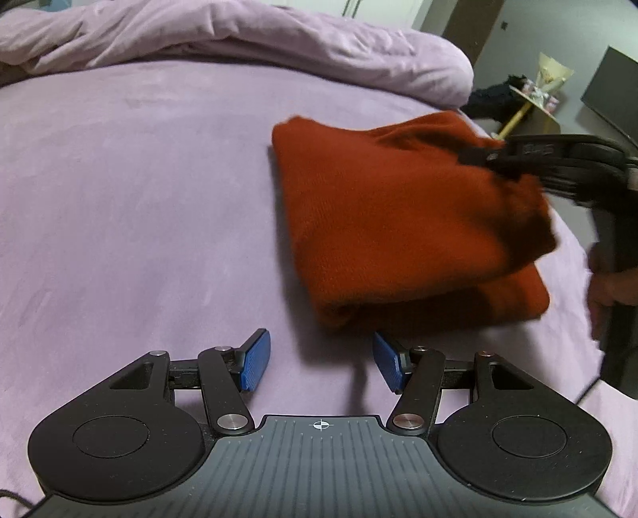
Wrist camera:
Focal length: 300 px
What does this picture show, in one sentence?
It shows a folded rust-orange cloth on a lilac bed, with one black gripper in front and another black handheld device touching the cloth from the right.
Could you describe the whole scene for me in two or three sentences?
A folded rust-orange cloth is on a bed covered in lilac bedding, with a black gripper with blue-tipped fingers in the foreground. On the right, a hand holds another black device that reaches to the cloth. Behind the bed, a small table holds what looks like a wrapped bouquet, and a dark panel is on the wall.
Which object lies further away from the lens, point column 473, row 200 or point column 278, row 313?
The more distant is point column 278, row 313.
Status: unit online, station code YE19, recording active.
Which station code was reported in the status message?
Station code YE19
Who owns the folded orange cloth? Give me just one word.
Unknown
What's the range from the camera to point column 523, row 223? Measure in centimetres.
14.7 cm from the camera.
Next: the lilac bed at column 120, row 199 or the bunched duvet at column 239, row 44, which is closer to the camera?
the lilac bed
